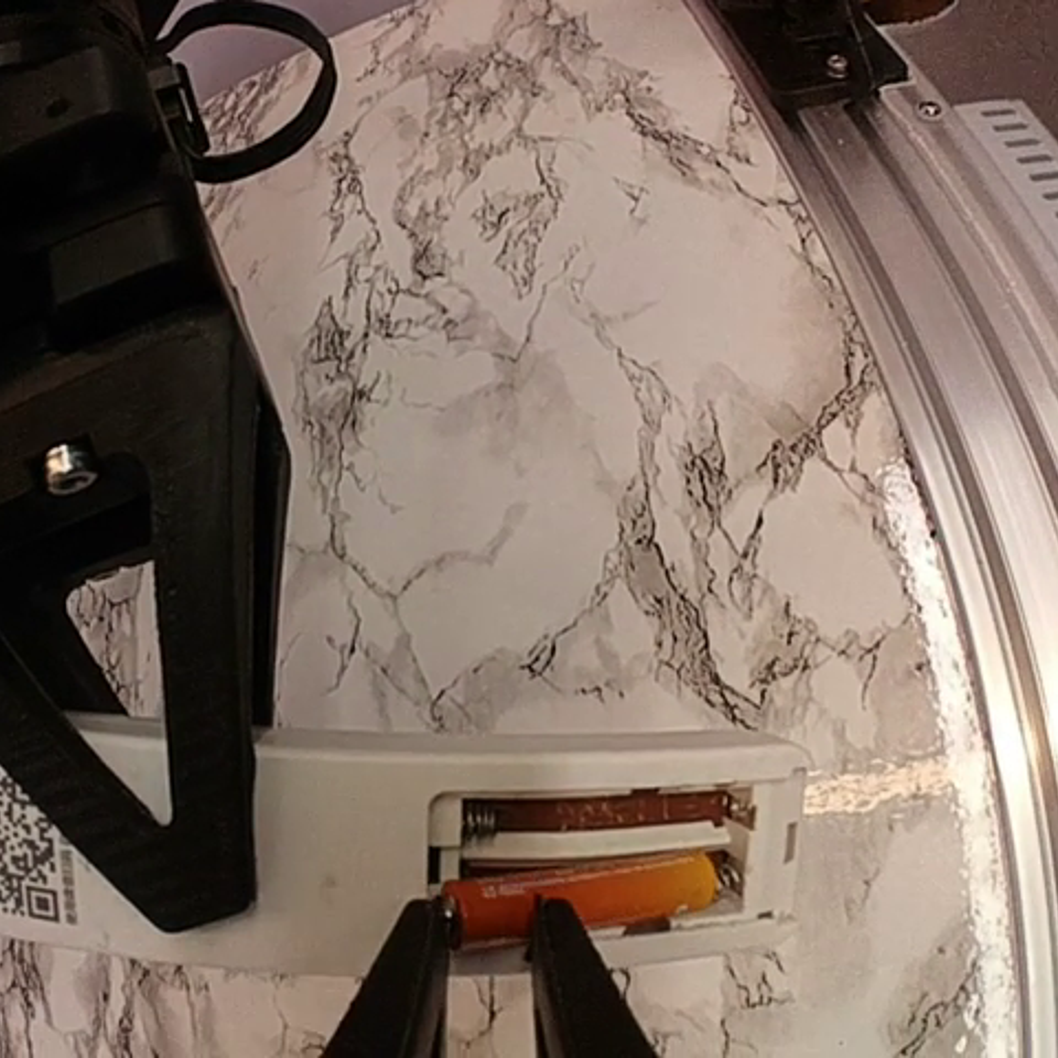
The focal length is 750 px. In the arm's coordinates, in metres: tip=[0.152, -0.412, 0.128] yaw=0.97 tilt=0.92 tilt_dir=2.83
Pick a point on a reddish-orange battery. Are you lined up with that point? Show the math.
Reddish-orange battery: at (631, 891)
Going straight down, the gripper lands at: (488, 931)
Gap right in the image ≈ 0.017 m
Gap up in the image ≈ 0.005 m
Image right, in the arm's axes = (cos(yaw), sin(yaw)) = (cos(0.97), sin(0.97)) = (0.565, 0.825)
Image up, in the arm's axes = (-sin(yaw), cos(yaw)) = (-0.825, 0.565)
Move = gap right × image right + gap up × image up = 0.017 × (0.565, 0.825) + 0.005 × (-0.825, 0.565) = (0.005, 0.017) m
Goal = tip + move = (0.152, -0.412) + (0.005, 0.017) = (0.157, -0.395) m
Length of the move = √(0.005² + 0.017²) = 0.018 m
Lined up (within 0.02 m)? 0.018 < 0.02, so yes
